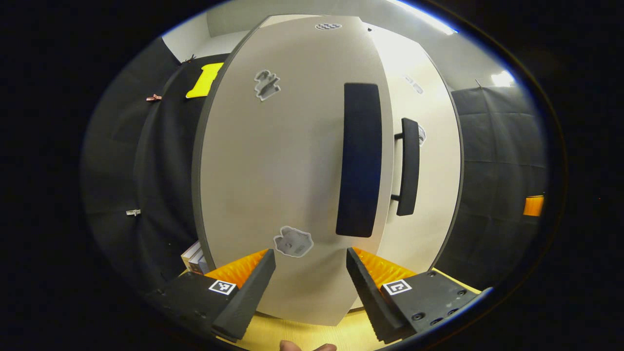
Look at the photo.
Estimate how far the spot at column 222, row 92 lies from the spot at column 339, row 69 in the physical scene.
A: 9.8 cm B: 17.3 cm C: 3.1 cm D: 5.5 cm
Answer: B: 17.3 cm
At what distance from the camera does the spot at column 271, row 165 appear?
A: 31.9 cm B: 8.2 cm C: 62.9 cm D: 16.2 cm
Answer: D: 16.2 cm
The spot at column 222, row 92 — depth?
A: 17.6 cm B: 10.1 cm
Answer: A: 17.6 cm
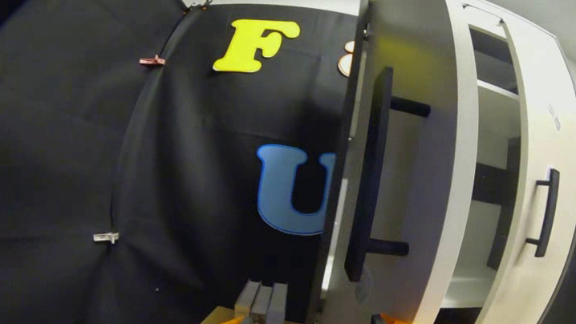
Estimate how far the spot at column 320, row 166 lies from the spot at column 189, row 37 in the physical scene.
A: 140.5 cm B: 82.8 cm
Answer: B: 82.8 cm
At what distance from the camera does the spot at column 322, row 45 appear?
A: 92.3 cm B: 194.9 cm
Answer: A: 92.3 cm
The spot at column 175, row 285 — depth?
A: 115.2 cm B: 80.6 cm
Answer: B: 80.6 cm
